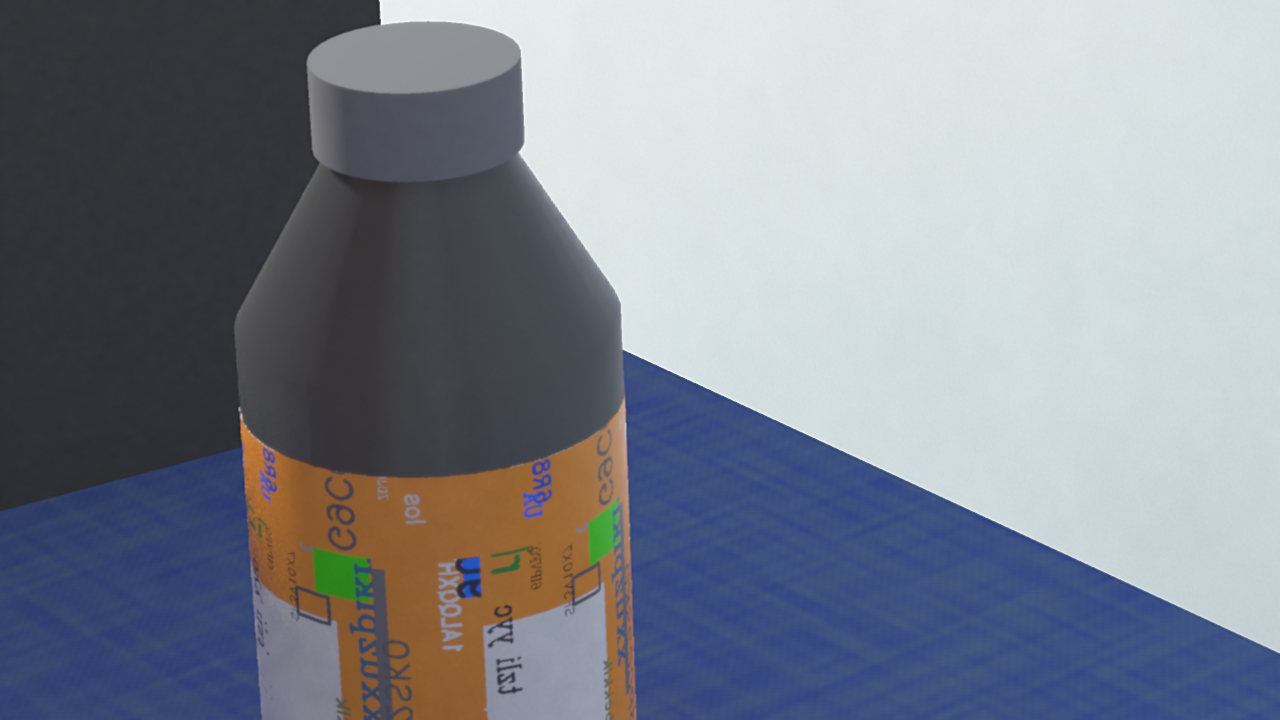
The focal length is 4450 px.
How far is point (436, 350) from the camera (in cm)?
61.4
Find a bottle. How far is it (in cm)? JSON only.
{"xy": [433, 410], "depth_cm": 61.5}
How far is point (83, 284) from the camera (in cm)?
78.7
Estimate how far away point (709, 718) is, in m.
0.714
